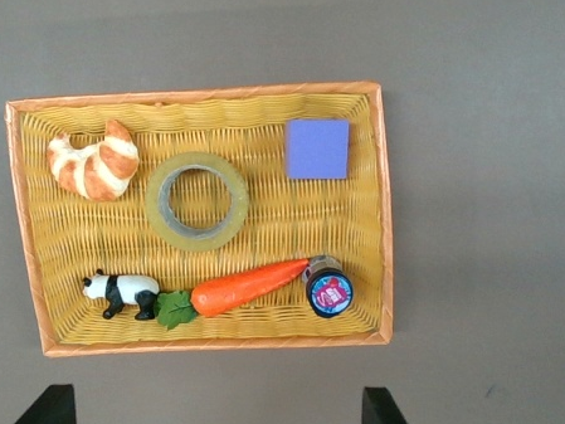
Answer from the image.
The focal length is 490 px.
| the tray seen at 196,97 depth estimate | 0.51m |
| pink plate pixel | pink plate not visible |
